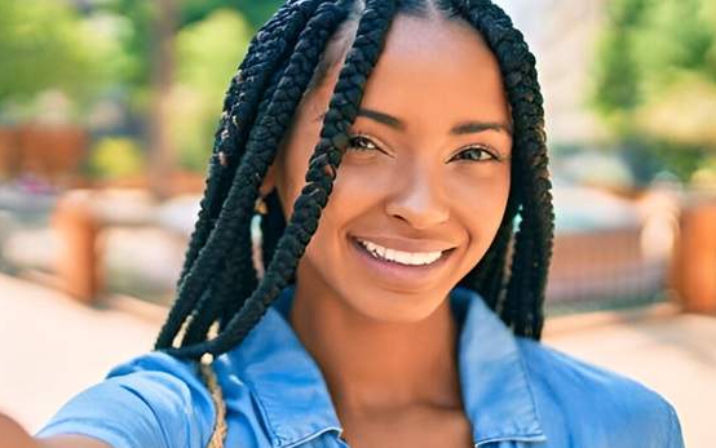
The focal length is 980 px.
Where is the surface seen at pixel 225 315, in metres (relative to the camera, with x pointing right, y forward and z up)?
(-0.21, 1.52, -0.14)

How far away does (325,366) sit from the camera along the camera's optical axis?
149 centimetres

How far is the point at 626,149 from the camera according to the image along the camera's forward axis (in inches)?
888

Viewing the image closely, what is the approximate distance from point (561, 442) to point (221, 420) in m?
0.49

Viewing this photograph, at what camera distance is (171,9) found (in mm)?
15031

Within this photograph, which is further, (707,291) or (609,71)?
(609,71)

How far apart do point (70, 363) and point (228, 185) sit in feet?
17.3

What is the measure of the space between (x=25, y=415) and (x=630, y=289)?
5.66m

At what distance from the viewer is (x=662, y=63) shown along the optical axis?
60.3ft

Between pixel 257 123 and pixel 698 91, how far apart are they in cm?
1734

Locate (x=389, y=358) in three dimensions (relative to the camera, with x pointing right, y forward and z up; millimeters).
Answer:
(48, 1491, -205)

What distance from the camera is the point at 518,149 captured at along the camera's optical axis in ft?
4.79

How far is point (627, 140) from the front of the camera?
21.6m

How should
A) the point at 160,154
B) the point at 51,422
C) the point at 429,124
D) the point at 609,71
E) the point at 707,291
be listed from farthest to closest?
1. the point at 609,71
2. the point at 160,154
3. the point at 707,291
4. the point at 429,124
5. the point at 51,422

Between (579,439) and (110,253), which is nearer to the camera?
(579,439)

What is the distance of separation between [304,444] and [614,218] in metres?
11.3

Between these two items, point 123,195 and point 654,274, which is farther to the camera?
point 123,195

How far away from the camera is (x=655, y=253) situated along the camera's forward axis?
938cm

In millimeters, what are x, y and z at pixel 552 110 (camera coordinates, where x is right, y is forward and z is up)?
(5634, 28565, 3294)

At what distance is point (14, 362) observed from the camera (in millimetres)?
6405

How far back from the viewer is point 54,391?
18.5ft

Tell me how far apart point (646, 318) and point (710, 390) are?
7.51 feet

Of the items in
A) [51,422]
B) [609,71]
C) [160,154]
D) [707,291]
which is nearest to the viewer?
[51,422]
